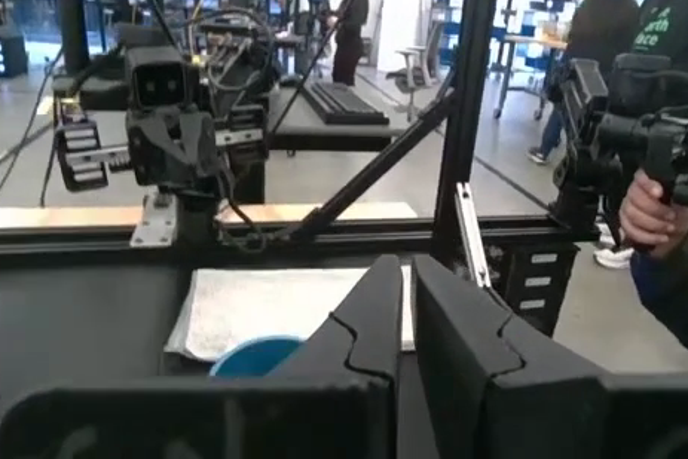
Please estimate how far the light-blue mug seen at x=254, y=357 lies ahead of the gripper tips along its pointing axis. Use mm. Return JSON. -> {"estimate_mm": 177}
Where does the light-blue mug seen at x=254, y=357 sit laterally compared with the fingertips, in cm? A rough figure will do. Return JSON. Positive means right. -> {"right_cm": -8}
